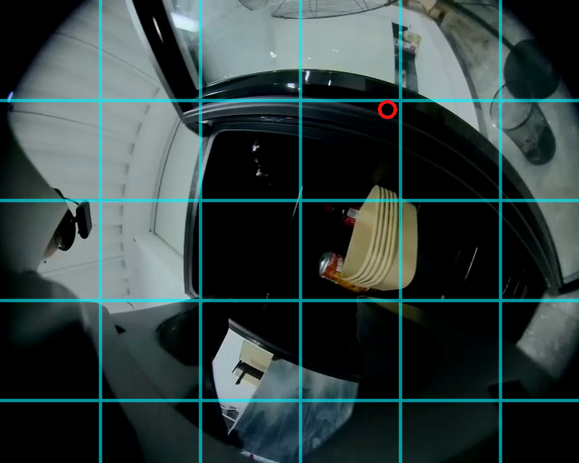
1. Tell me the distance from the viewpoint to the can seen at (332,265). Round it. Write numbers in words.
Twenty-eight centimetres
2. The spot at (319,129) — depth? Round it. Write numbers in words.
Fourteen centimetres
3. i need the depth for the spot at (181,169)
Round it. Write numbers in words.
One hundred three centimetres
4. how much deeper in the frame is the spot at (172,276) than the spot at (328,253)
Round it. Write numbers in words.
Fifty-seven centimetres
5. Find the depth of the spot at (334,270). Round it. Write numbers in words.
Twenty-seven centimetres
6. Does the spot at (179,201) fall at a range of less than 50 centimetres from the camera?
No
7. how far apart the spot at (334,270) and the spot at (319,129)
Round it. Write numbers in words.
Twenty-five centimetres
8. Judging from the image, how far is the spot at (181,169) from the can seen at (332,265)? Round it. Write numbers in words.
One hundred fifty-one centimetres
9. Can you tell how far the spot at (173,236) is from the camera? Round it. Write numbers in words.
One hundred eleven centimetres
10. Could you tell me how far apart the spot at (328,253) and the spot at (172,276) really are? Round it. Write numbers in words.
One hundred twenty-two centimetres
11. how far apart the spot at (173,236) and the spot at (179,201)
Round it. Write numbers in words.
Thirty-seven centimetres
